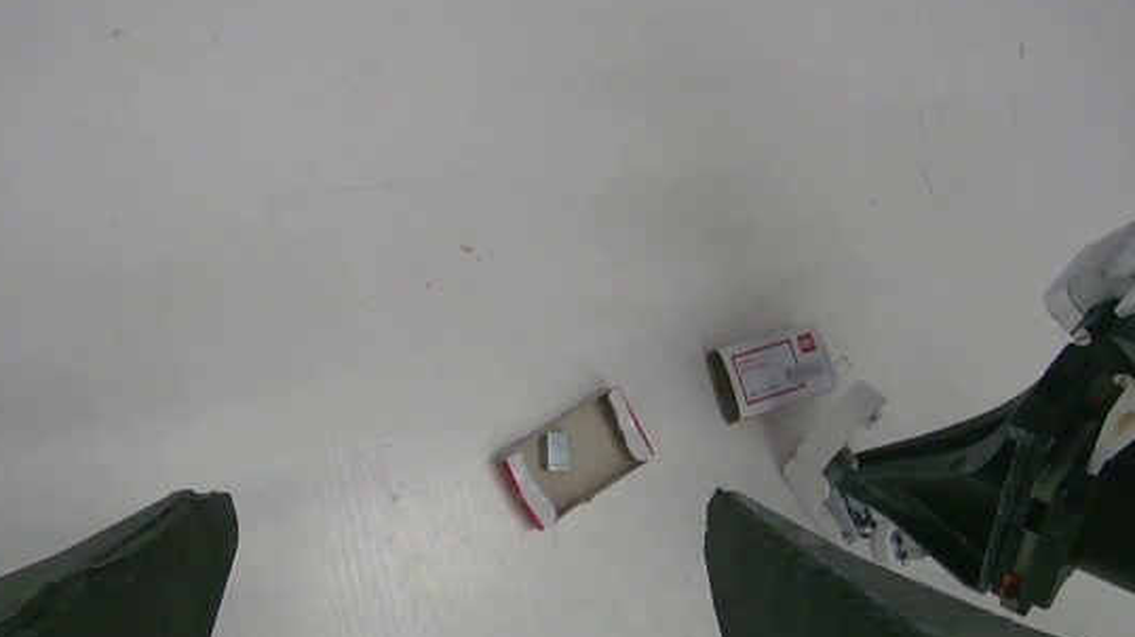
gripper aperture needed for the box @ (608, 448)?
~4.1 centimetres
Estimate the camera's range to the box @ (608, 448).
~40.4 centimetres
